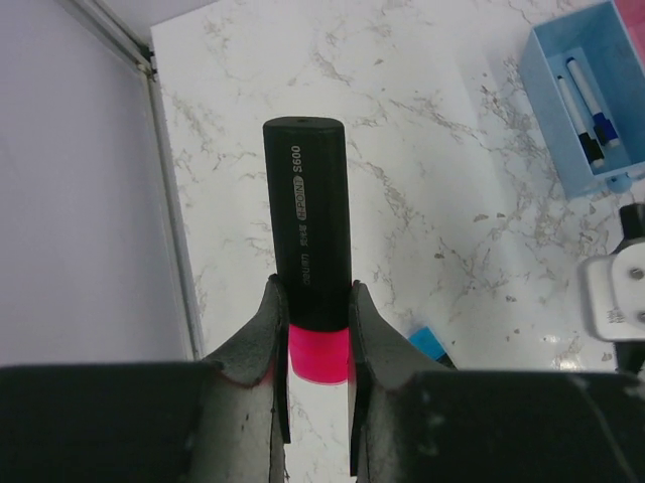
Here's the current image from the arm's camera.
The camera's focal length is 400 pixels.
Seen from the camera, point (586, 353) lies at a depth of 15.4 in.
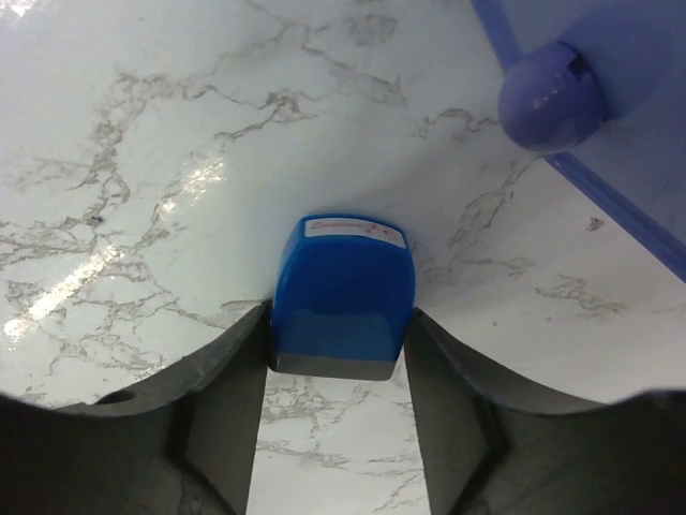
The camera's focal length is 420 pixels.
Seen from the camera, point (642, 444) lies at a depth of 1.4 in.
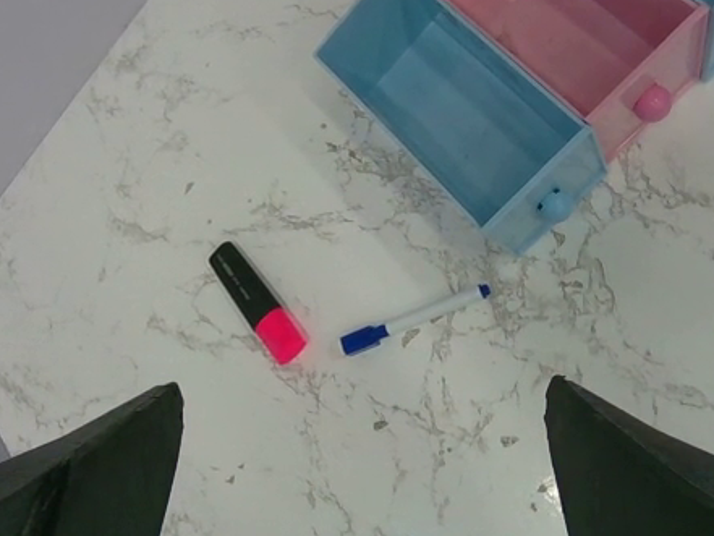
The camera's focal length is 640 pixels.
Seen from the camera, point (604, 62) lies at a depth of 15.5 in.
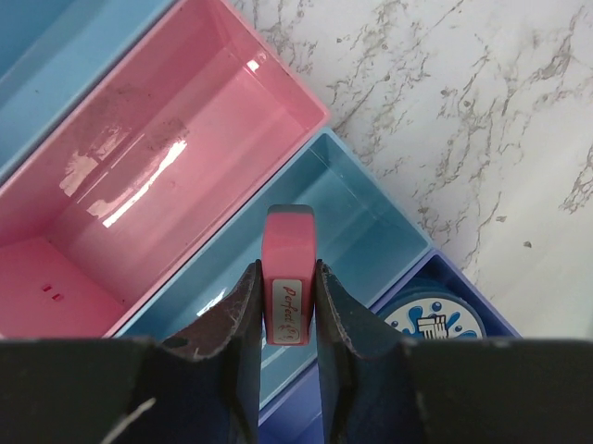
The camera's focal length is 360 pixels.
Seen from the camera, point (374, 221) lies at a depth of 9.0 in.
